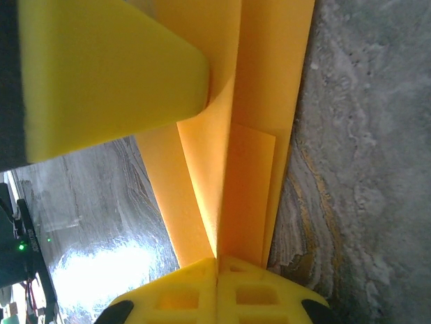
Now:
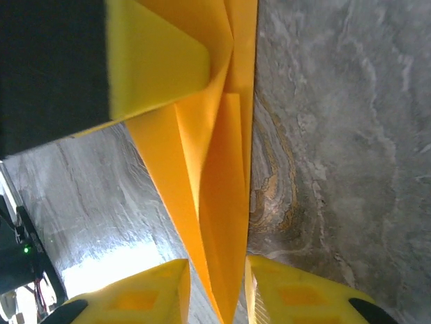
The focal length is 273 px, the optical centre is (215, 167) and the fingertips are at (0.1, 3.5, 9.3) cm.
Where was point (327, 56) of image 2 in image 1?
[415, 115]
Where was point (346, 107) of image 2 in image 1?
out of view
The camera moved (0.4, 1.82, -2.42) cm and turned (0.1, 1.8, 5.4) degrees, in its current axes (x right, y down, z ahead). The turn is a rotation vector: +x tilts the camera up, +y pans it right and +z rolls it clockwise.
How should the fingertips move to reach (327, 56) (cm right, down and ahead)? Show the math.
Same point in image 1: (415, 115)
Lens distortion: small
With the camera's turn undone = (415, 115) rotated by (-0.1, -1.8, -5.4) degrees = (396, 99)
Disparity in x = 396 - 327 = 69 px
Pixels from centre = 396 - 215 = 181 px
Depth = (focal length × move right - pixels from centre × move ahead) / disparity = (273 × 0.4 - 181 × (-2.42)) / 69 = (109.2 - (-438.02)) / 69 = 547.22 / 69 = 7.9 cm
Right of the camera = (x - centre x) × depth / focal length = (327 - 215) × 7.9 / 273 = 3.2 cm
Down from the camera = (y - centre y) × depth / focal length = (56 - 167) × 7.9 / 273 = -3.2 cm
From the fingertips = (right, down, depth) - fingertips = (3.2, -3.2, 7.9) - (0.1, 3.5, 9.3) = (3.1, -6.7, -1.4) cm
If I closed now, would that point be between the fingertips? no
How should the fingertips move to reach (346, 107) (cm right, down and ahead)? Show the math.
Same point in image 1: out of view, so can't triangulate
Depth ≈ 7.7 cm
Right of the camera = (x - centre x) × depth / focal length = (346 - 215) × 7.7 / 273 = 3.7 cm
Down from the camera = (y - centre y) × depth / focal length = (107 - 167) × 7.7 / 273 = -1.7 cm
From the fingertips = (right, down, depth) - fingertips = (3.7, -1.7, 7.7) - (0.1, 3.5, 9.3) = (3.6, -5.2, -1.6) cm
If I closed now, would that point be between the fingertips? no
